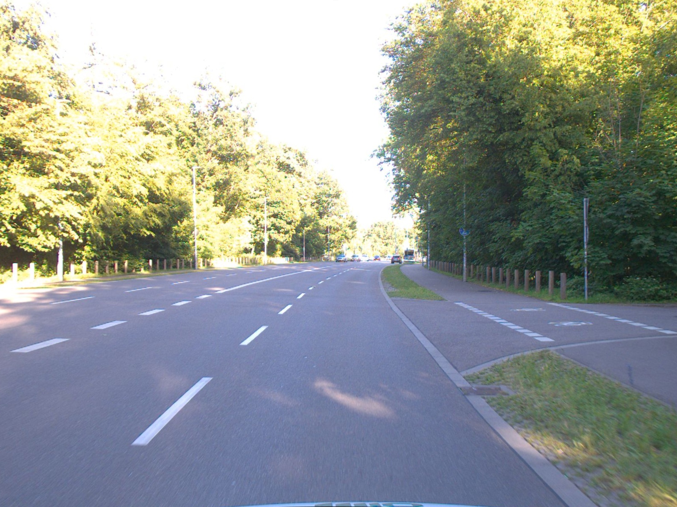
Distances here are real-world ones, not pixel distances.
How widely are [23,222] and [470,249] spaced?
80.4 feet

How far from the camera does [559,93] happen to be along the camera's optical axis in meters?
27.0

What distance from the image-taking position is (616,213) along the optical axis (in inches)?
985

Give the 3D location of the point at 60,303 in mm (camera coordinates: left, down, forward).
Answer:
(7493, 1277, 18355)

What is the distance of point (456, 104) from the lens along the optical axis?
89.4 feet

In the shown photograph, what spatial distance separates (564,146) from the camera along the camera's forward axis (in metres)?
27.0

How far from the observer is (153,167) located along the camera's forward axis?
41710 millimetres

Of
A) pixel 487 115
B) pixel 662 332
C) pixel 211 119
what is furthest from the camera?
pixel 211 119

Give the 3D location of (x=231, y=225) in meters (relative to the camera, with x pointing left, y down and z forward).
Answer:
(12.32, -3.12, 78.75)

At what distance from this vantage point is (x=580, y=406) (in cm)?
690

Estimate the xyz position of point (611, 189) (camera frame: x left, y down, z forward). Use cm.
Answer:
(-881, -197, 2215)

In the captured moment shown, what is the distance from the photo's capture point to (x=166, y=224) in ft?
152

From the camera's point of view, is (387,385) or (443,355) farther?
(443,355)

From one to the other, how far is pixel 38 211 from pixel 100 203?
574 cm

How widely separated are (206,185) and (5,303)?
5807cm

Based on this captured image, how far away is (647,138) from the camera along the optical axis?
2202 cm

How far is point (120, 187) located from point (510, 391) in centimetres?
3495

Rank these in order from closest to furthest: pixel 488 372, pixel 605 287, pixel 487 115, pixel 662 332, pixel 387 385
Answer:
1. pixel 387 385
2. pixel 488 372
3. pixel 662 332
4. pixel 605 287
5. pixel 487 115

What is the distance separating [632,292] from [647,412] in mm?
16352

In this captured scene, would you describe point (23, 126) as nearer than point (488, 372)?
No

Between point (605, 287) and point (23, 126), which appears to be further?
point (23, 126)

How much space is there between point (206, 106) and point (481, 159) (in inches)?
1923

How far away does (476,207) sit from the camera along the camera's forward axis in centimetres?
3564
